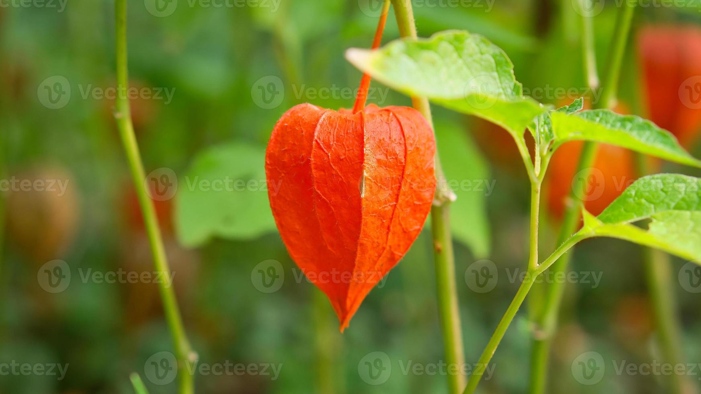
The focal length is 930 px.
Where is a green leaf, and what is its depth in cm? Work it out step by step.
Position in the image: (454, 76)
Edge pixels: (348, 50), (546, 109)
Span in the image = √((546 − 348)² + (109 − 50)²) = 207 px
Real span ≈ 4.6 cm
Depth = focal length × real span ÷ span in the image = 930 × 4.6 ÷ 207 = 20.7 cm
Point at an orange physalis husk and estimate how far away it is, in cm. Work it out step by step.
Position in the image: (349, 194)
Edge pixels: (341, 329), (357, 112)
Span in the image = √((357 − 341)² + (329 − 112)²) = 218 px
Real span ≈ 5.8 cm
Depth = focal length × real span ÷ span in the image = 930 × 5.8 ÷ 218 = 24.7 cm
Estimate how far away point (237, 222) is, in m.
0.35
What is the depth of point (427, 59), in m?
0.20
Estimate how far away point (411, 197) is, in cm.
24.7
